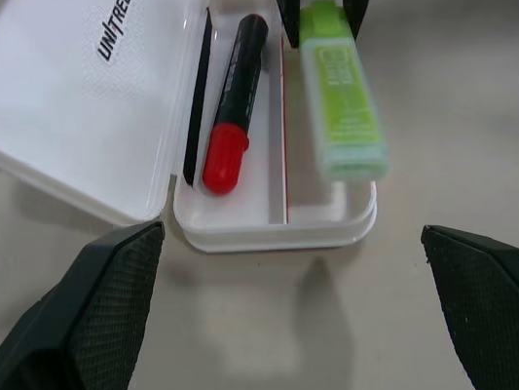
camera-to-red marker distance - 18.8 cm
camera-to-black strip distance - 20.2 cm
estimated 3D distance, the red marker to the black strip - 2.6 cm
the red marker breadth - 1.6 cm
